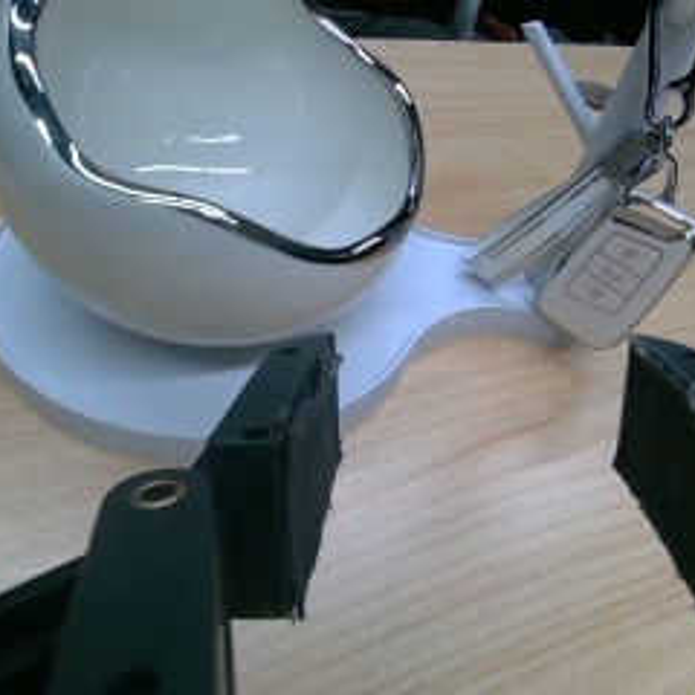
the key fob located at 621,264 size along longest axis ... 65 millimetres
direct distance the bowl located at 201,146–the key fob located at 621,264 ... 167 millimetres
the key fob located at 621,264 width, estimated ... 36 millimetres
